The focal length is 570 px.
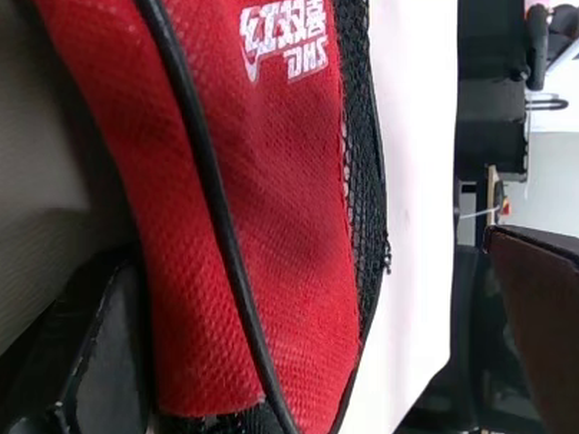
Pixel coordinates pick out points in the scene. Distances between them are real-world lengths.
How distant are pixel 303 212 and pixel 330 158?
0.023 m

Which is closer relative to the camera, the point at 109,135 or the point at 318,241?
the point at 109,135

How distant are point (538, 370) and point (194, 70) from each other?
2.70 inches

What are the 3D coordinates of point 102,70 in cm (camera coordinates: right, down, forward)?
(-2.4, -1.8, 7.0)

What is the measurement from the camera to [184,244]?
0.262 feet

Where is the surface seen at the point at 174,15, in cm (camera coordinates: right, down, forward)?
(-1.5, -2.6, 7.1)

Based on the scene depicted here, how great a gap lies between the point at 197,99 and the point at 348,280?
0.270 feet

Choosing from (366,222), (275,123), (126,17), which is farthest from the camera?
(366,222)

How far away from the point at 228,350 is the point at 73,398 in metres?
0.026

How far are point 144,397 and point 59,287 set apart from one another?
0.067 feet

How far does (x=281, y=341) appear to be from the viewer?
0.340ft

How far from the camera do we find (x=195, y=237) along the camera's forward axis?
8.0 cm

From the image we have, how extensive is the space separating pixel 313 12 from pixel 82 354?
0.086 meters

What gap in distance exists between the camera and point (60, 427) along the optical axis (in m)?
0.061

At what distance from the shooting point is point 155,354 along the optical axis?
0.085 meters

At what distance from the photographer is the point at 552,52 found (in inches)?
41.98

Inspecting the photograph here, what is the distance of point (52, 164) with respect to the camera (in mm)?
79

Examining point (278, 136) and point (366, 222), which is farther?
point (366, 222)

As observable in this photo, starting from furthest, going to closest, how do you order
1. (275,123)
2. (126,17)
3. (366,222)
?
(366,222)
(275,123)
(126,17)

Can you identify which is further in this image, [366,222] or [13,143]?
[366,222]

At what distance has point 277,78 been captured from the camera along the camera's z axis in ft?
0.347

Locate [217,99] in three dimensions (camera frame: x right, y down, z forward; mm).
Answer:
(-10, -17, 80)

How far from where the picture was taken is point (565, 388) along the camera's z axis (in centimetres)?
8.1
